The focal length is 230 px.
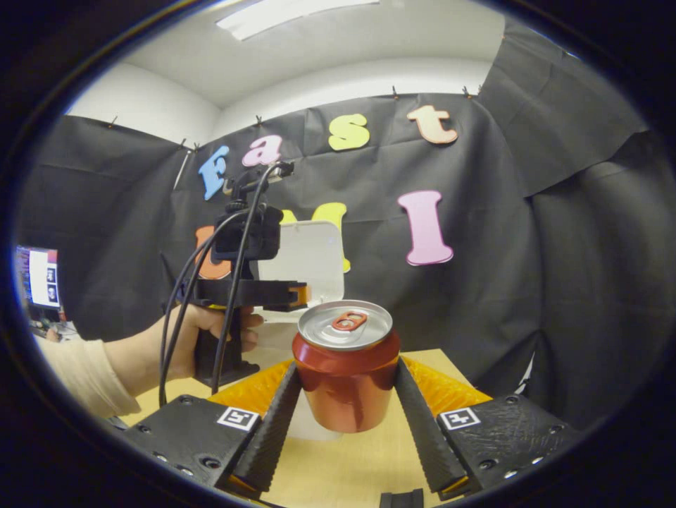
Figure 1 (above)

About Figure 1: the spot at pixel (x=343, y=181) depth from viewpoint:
89.7 cm
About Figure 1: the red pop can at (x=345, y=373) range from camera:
9.3 cm
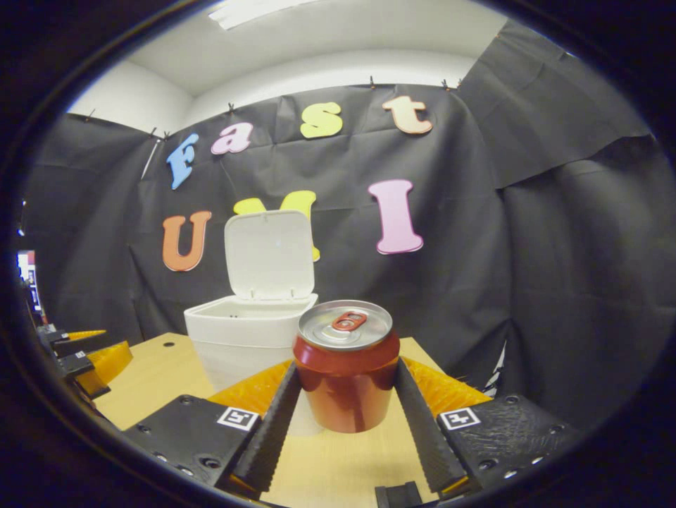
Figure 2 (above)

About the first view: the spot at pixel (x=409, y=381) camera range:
9.4 cm
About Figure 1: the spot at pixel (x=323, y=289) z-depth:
47.6 cm
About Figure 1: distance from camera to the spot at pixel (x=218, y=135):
129.4 cm
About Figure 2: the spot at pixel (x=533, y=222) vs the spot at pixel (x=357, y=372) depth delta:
43.5 cm
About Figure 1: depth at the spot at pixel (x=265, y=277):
49.7 cm
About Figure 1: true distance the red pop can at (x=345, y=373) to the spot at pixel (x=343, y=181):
90.1 cm
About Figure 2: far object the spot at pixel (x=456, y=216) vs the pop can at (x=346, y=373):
the spot at pixel (x=456, y=216)
